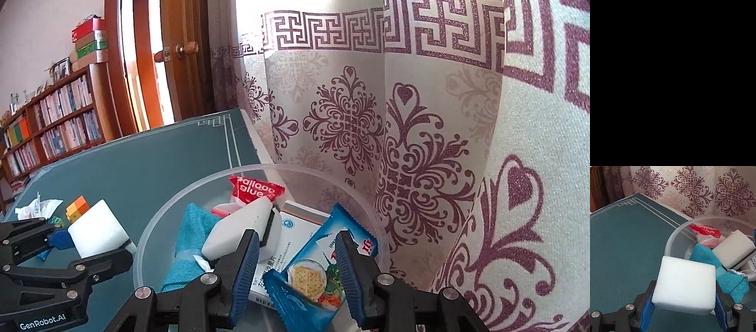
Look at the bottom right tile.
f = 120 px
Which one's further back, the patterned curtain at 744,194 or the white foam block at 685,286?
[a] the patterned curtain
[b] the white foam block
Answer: a
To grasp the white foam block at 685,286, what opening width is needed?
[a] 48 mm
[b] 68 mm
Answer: a
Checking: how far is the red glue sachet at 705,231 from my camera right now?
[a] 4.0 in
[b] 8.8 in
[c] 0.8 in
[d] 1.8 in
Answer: b
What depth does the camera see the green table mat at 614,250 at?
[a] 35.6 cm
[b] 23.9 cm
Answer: b
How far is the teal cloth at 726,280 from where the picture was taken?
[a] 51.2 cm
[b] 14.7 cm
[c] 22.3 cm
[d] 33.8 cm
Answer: b
